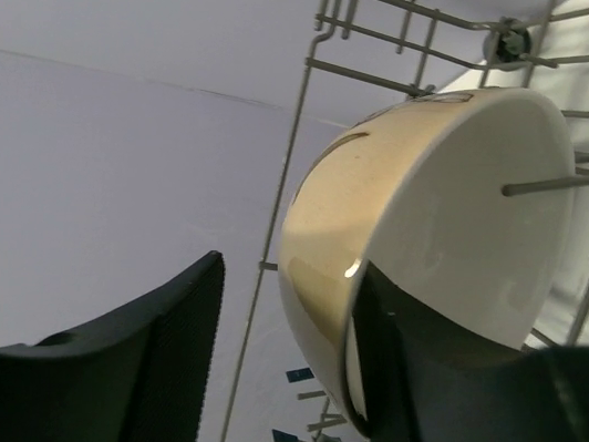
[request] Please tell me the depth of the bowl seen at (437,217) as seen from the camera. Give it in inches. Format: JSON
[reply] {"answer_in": 7.4}
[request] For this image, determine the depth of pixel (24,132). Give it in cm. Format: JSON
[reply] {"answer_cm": 44.0}
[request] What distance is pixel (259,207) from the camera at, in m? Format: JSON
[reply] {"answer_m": 0.493}
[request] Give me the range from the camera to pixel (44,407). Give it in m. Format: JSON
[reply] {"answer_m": 0.053}
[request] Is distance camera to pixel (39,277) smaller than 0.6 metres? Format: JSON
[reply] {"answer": true}
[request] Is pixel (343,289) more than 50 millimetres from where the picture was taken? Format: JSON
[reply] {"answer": true}
